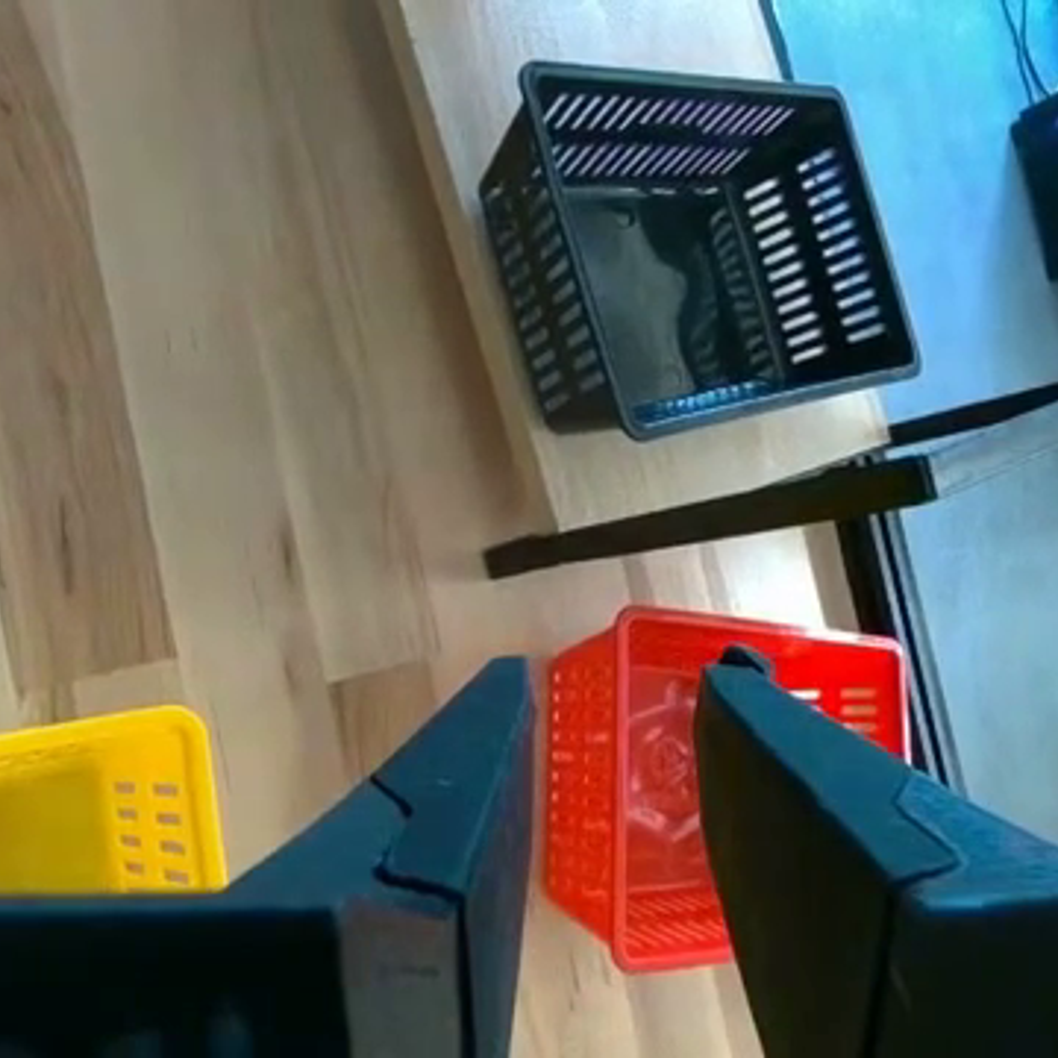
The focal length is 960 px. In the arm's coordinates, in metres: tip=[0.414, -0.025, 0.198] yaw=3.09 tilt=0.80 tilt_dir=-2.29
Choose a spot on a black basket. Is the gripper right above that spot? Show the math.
Black basket: at (703, 251)
Going straight down, the gripper lands at: (179, 735)
Error right in the picture ≈ 0.184 m
Error up in the picture ≈ 0.198 m
Picture right, in the arm's axes = (cos(yaw), sin(yaw)) = (cos(3.09), sin(3.09)) = (-0.999, 0.052)
Picture up, in the arm's axes = (-sin(yaw), cos(yaw)) = (-0.052, -0.999)
Move = error right × picture right + error up × picture up = 0.184 × (-0.999, 0.052) + 0.198 × (-0.052, -0.999) = (-0.194, -0.188) m
New position = tip + move = (0.414, -0.025) + (-0.194, -0.188) = (0.220, -0.213) m
Distance to move = √((-0.194)² + (-0.188)²) = 0.270 m
Lined up (within 0.02 m)? 0.270 ≥ 0.02, so no
